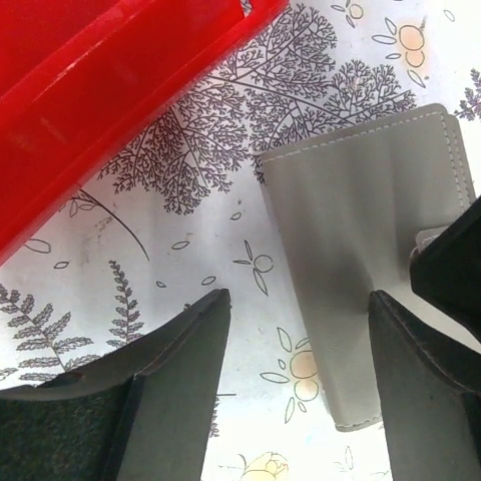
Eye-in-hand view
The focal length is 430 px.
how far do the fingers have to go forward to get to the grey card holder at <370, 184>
About 1.4 in
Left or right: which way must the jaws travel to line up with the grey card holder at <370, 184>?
Right
